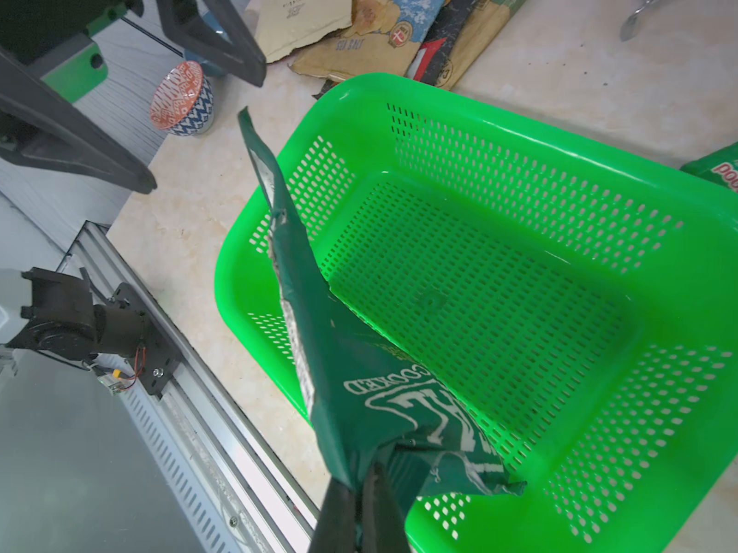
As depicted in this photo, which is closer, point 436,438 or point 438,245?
point 436,438

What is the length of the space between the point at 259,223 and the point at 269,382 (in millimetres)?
177

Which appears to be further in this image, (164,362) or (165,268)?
(165,268)

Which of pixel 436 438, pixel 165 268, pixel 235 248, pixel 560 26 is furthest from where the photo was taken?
pixel 165 268

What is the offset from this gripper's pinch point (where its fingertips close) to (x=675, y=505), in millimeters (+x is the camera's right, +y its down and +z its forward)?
(155, 50, 61)

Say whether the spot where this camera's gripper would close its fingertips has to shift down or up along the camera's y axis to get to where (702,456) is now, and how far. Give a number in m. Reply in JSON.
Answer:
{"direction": "down", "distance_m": 0.027}

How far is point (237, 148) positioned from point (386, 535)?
542 mm

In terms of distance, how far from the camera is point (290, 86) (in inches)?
19.23

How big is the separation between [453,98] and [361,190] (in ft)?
0.489

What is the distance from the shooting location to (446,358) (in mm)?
297

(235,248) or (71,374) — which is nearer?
(235,248)

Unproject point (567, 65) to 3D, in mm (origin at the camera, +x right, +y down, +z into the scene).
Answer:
(199, -197, 331)

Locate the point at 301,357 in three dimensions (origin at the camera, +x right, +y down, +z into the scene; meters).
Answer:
(-0.021, 0.023, 0.092)

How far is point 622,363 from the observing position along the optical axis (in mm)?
244

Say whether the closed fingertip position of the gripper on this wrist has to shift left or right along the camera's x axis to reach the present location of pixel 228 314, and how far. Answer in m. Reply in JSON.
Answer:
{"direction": "left", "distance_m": 0.134}

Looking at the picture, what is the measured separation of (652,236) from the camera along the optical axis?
21.1 cm

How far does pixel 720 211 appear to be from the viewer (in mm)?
180

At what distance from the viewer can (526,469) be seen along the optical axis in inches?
9.81

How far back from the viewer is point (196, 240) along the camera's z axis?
1.578 feet

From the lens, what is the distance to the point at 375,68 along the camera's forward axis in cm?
39.6

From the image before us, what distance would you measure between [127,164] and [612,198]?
28.1 cm

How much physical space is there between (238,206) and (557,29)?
43.5 cm

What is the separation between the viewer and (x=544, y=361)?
0.267 metres

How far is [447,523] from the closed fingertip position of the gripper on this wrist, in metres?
0.161

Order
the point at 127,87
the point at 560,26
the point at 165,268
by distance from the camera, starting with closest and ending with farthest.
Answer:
the point at 560,26
the point at 165,268
the point at 127,87

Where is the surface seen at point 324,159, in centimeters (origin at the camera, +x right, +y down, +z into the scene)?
(-4.8, -11.6, 33.7)

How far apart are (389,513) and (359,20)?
0.511 meters
